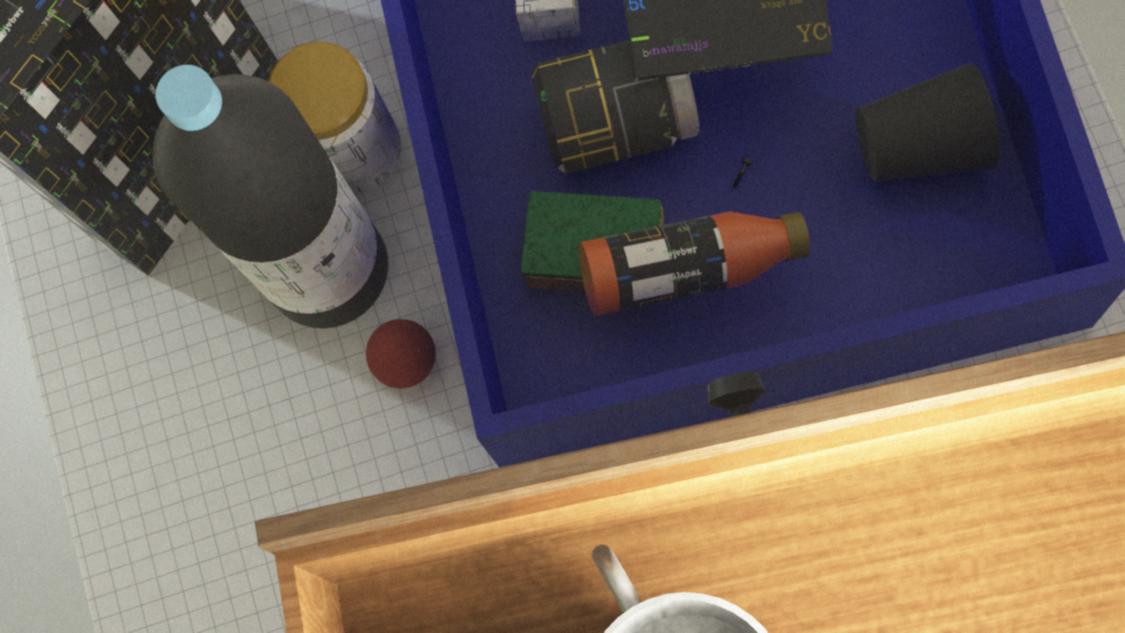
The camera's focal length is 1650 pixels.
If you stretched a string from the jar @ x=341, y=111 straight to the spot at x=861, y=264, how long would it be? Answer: The estimated distance from the spot at x=861, y=264 to the jar @ x=341, y=111 is 35.9 cm.
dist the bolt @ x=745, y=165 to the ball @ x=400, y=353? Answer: From the bolt @ x=745, y=165 to the ball @ x=400, y=353 it is 26.9 cm.
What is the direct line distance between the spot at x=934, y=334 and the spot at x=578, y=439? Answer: The vector from the spot at x=934, y=334 to the spot at x=578, y=439 has a length of 23.1 cm.
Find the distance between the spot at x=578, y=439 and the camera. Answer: The depth of the spot at x=578, y=439 is 104.9 cm.
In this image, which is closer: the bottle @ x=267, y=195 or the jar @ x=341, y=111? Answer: Comparing the bottle @ x=267, y=195 and the jar @ x=341, y=111, the smaller distance from the camera belongs to the bottle.
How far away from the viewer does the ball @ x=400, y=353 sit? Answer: The z-distance from the camera to the ball @ x=400, y=353 is 107.6 cm.
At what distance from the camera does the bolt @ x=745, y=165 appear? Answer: The z-distance from the camera to the bolt @ x=745, y=165 is 112.7 cm.
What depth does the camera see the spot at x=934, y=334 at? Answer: The range from the camera to the spot at x=934, y=334 is 99.4 cm.
